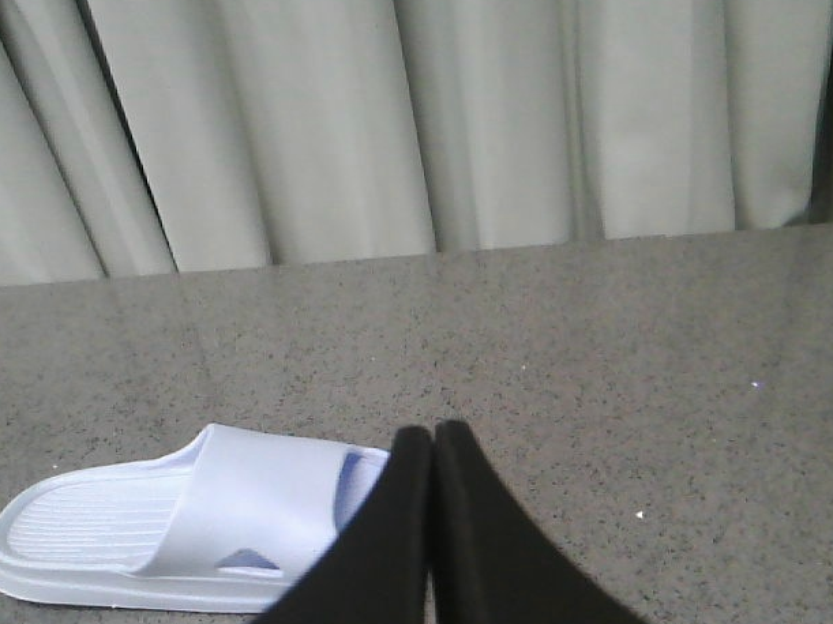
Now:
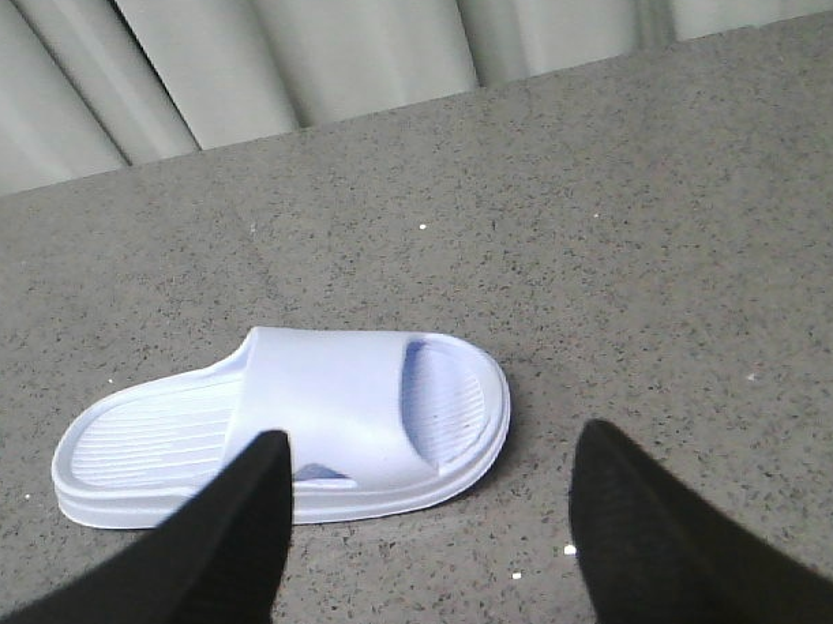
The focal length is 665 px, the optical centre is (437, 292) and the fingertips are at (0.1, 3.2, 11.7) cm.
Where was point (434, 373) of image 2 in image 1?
[367, 484]
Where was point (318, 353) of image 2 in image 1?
[266, 451]
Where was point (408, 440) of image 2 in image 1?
[338, 536]
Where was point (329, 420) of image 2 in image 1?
[268, 510]
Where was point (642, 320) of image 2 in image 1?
[554, 458]
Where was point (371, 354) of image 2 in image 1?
[313, 459]
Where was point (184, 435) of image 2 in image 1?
[125, 520]
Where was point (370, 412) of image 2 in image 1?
[305, 508]
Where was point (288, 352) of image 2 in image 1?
[238, 450]
